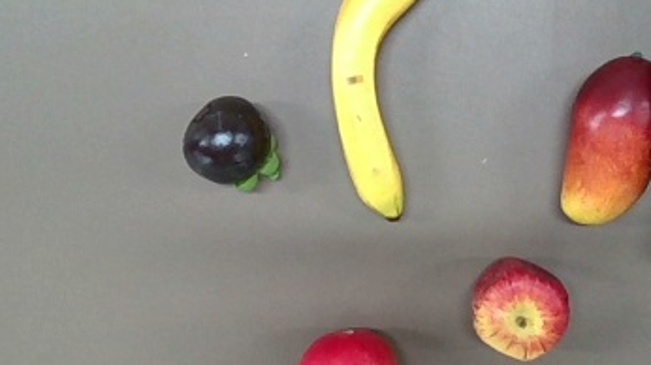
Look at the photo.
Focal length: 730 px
Give your best guess for how wide the apple located at (523, 309) is. 70mm
What's the camera's distance to the apple located at (523, 309)? 497mm
